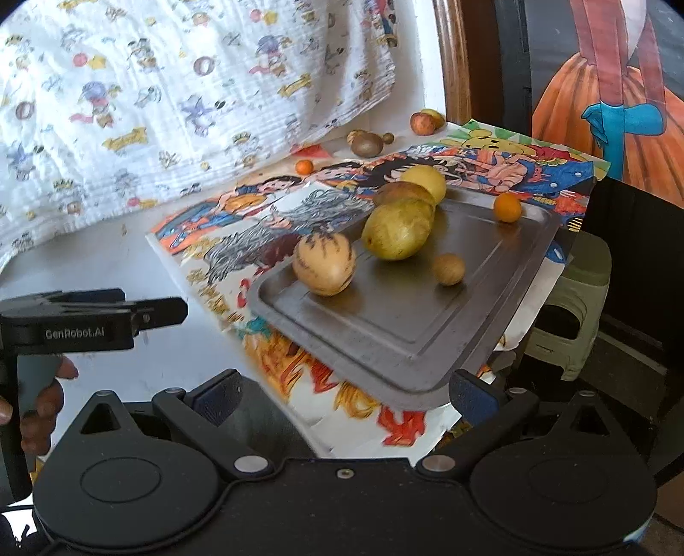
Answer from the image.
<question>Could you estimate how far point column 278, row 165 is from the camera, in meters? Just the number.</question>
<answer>0.567</answer>
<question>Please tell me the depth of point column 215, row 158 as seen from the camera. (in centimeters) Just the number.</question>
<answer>45.7</answer>
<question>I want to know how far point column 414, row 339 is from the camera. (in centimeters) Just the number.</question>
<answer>21.8</answer>
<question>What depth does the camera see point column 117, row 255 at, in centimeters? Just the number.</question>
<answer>43.9</answer>
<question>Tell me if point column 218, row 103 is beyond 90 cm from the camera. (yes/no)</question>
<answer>No</answer>
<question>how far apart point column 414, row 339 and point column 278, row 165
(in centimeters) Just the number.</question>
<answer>47.9</answer>
